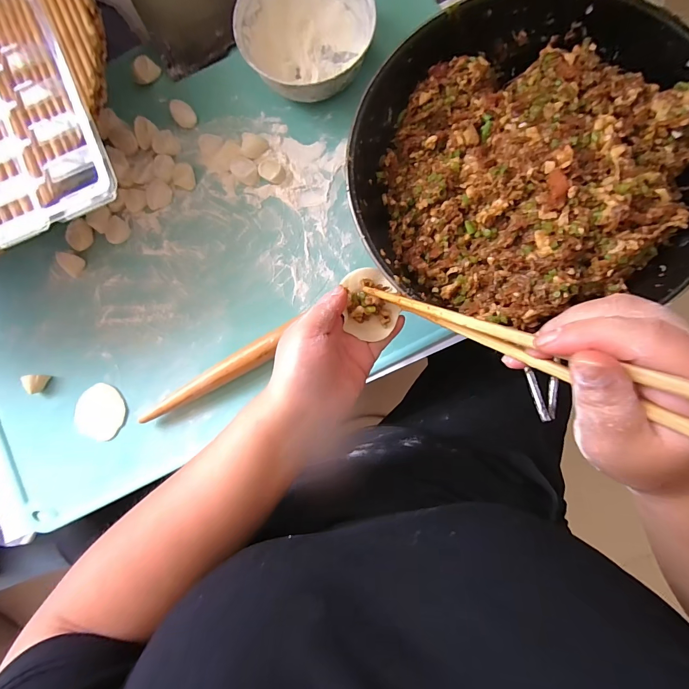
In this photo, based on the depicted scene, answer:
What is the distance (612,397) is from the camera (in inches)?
5.75

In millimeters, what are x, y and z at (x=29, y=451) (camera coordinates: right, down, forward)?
(-365, 124, 406)

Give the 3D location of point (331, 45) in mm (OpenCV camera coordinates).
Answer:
(-15, -350, 411)

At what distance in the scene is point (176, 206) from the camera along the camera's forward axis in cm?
41.9

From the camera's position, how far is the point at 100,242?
41.9cm

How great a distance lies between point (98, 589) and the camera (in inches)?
8.71

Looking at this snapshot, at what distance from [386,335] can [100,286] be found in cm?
34.9

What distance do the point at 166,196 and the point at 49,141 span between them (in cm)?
11.9

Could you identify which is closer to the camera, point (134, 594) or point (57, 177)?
point (134, 594)

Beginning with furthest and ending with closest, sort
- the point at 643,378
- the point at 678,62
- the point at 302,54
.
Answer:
the point at 302,54, the point at 678,62, the point at 643,378

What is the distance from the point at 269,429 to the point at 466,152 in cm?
30.1

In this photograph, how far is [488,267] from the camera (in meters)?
0.333

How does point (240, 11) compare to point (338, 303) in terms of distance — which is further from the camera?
point (240, 11)

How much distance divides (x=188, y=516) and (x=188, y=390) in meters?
0.169

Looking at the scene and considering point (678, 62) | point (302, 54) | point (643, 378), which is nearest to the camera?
point (643, 378)

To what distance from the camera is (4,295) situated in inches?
16.81

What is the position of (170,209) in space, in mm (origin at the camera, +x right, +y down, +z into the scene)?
(-208, -161, 420)

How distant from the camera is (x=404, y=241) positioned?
13.86 inches

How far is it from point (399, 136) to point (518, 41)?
5.60 inches

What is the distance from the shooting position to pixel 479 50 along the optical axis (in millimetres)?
347

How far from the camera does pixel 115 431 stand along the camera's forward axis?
0.403 meters

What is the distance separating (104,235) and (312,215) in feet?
0.815

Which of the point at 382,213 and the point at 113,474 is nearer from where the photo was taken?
the point at 382,213
